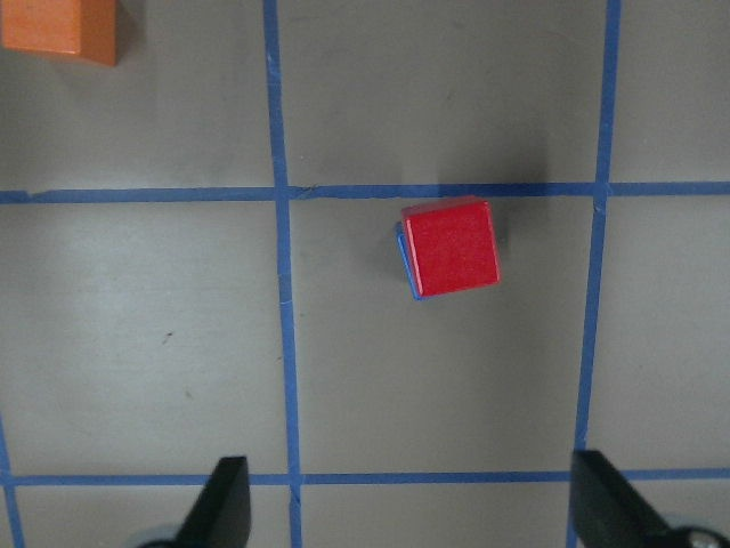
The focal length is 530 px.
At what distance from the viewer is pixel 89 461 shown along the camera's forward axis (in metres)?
0.44

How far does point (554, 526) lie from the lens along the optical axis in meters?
0.46

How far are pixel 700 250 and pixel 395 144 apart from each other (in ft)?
0.81

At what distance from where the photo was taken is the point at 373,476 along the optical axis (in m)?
0.45

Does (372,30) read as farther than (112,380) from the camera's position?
No

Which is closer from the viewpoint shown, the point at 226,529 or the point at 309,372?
the point at 226,529

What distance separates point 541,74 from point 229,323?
0.972 feet

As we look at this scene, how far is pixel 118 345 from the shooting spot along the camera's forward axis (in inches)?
16.59

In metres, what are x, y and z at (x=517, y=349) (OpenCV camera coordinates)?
(0.119, 0.060, 0.422)

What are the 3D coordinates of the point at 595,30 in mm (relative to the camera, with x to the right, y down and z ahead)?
(160, -170, 369)

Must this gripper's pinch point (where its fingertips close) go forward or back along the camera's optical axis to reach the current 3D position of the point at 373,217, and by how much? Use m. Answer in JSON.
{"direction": "forward", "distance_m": 0.239}

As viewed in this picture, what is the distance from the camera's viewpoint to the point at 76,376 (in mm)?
427

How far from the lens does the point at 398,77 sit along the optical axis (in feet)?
1.24

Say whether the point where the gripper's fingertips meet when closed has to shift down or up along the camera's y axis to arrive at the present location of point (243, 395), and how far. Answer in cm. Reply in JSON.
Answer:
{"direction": "down", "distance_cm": 4.1}

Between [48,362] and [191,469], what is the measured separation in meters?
0.14

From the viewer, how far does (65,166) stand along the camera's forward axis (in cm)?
39.0

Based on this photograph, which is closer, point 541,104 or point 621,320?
point 541,104

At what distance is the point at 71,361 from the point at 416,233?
0.31m

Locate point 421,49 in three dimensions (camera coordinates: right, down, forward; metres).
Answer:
(0.038, -0.157, 0.372)

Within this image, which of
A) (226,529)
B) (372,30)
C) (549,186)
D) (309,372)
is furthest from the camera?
(309,372)

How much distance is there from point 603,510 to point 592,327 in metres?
0.32

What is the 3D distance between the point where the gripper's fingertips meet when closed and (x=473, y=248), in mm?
170

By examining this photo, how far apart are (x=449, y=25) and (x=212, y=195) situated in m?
0.21

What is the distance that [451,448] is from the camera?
0.44 m

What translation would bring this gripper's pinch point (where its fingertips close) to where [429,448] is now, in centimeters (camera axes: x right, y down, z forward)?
(4.0, 8.7, 28.1)

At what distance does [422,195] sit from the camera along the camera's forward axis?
0.40 meters

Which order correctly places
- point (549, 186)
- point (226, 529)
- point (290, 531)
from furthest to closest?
1. point (290, 531)
2. point (549, 186)
3. point (226, 529)
